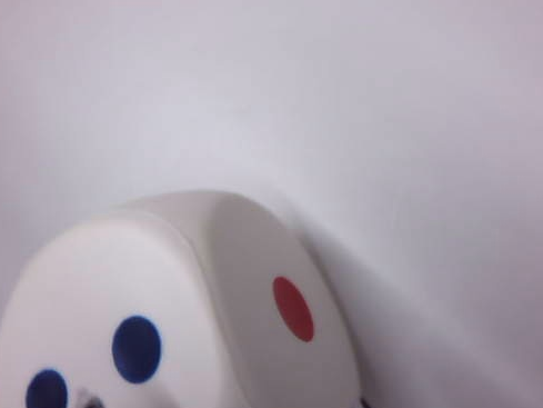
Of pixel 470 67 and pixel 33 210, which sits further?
pixel 33 210

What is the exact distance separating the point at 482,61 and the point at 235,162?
112mm

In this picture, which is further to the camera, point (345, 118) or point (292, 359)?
point (345, 118)

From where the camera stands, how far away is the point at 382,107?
210mm

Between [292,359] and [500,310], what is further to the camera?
[500,310]

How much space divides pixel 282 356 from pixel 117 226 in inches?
2.17

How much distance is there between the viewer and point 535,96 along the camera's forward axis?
0.605 feet

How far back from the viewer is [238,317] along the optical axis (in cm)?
12.1

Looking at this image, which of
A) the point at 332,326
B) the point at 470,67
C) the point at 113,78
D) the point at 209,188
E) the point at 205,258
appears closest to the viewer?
the point at 205,258

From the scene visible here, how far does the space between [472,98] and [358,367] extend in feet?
0.367

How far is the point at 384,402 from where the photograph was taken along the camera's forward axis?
0.186 m

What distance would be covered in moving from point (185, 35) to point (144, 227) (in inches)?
6.51

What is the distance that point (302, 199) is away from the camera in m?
0.218

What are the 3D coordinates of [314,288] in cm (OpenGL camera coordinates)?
(1.4, -2.8, -16.5)

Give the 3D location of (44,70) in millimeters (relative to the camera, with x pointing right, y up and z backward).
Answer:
(-137, 81, -310)

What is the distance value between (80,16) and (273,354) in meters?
0.261

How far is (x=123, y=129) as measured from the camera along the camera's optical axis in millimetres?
273

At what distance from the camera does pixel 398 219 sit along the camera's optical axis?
0.198 meters

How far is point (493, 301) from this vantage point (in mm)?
177

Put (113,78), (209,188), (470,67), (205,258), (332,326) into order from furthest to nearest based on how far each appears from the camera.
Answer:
(113,78), (209,188), (470,67), (332,326), (205,258)

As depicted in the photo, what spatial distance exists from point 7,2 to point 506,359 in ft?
1.176

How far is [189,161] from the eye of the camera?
24.9 centimetres

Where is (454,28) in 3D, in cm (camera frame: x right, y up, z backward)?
(7.3, 7.0, -20.3)
